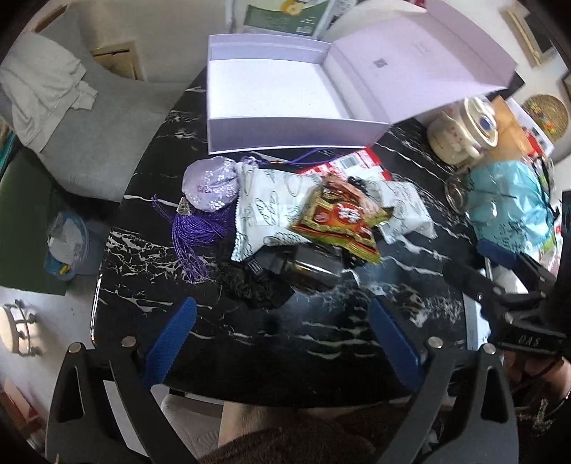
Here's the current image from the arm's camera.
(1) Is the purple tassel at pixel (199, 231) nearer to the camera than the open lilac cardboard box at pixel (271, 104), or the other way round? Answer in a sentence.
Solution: From the camera's viewpoint, the closer of the open lilac cardboard box at pixel (271, 104) and the purple tassel at pixel (199, 231) is the purple tassel.
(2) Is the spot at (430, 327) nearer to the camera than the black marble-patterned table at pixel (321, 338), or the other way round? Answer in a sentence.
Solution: From the camera's viewpoint, the closer of the black marble-patterned table at pixel (321, 338) and the spot at (430, 327) is the black marble-patterned table at pixel (321, 338).
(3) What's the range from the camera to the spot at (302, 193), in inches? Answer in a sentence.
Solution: Along the camera's viewing axis, the spot at (302, 193) is 8.1 inches out.
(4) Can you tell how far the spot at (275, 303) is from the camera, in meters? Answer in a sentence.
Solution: Along the camera's viewing axis, the spot at (275, 303) is 0.210 meters out.
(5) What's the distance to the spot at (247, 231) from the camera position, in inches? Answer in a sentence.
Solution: The distance from the camera to the spot at (247, 231) is 7.2 inches.
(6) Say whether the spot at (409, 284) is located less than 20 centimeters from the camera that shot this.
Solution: no
